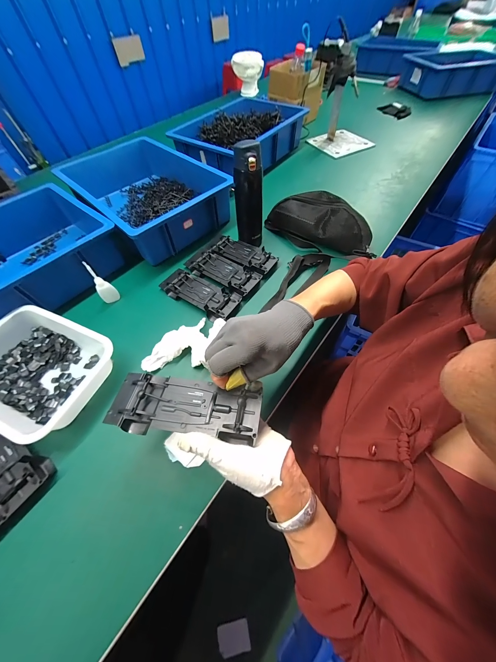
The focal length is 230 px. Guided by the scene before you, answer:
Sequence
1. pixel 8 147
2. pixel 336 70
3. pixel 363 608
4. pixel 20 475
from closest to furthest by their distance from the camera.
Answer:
pixel 363 608, pixel 20 475, pixel 336 70, pixel 8 147

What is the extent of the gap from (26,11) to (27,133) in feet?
2.065

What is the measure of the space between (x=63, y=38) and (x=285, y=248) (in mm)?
2393

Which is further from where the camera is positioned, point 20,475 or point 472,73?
point 472,73

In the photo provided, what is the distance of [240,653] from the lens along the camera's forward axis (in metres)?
0.710

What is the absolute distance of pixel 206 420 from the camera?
0.275 m

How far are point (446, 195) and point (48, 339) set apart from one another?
1.879 m

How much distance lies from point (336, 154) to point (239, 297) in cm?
81.1

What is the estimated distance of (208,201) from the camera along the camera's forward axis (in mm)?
574

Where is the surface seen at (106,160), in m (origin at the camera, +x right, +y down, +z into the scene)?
(-0.456, -0.547, 0.737)

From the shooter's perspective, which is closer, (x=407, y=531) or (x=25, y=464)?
(x=407, y=531)

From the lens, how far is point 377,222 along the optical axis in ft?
2.307

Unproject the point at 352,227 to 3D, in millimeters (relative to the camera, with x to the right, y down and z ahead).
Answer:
(251, -248, 551)

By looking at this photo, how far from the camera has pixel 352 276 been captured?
0.392m

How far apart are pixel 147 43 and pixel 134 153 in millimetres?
2046

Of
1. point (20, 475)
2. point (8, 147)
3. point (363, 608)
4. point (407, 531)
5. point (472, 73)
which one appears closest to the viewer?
point (407, 531)

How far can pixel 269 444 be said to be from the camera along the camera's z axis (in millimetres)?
274

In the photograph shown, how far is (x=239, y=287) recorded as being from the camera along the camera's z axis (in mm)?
515

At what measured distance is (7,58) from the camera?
4.715 ft

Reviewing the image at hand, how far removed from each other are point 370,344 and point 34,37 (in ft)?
8.820

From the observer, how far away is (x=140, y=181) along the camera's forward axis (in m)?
0.787

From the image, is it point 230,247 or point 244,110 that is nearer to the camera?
point 230,247

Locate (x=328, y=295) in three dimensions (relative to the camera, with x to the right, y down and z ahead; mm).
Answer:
(124, -54, 352)
